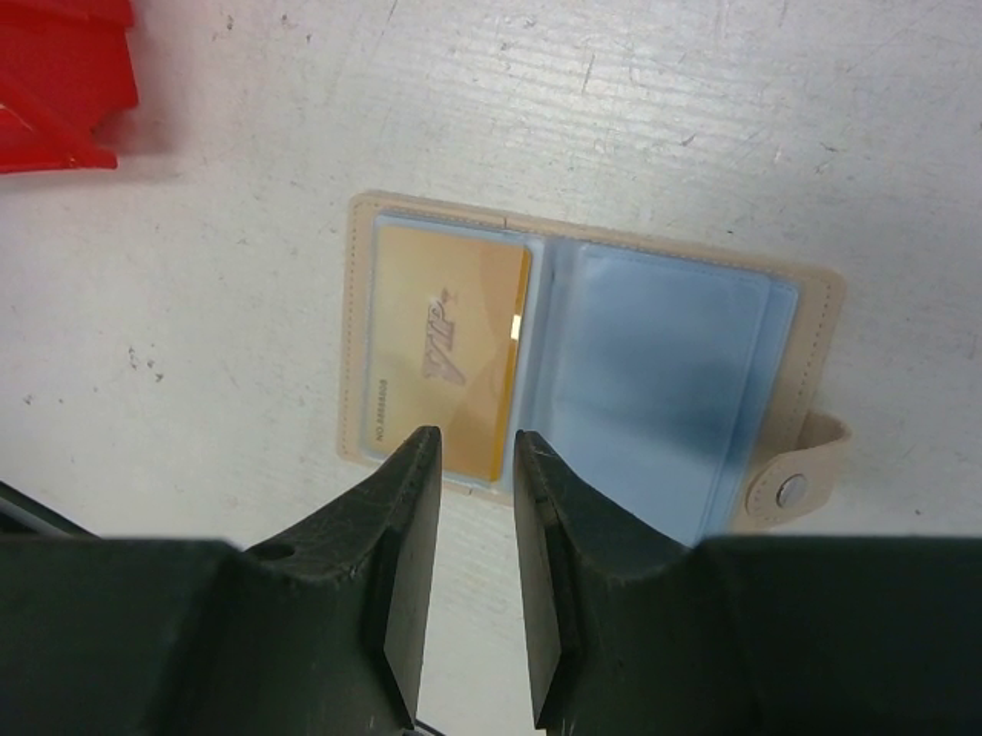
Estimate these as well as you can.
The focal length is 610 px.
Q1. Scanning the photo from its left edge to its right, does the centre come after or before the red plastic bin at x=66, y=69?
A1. after

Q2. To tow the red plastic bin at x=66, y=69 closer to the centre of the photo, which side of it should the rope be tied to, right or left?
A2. right

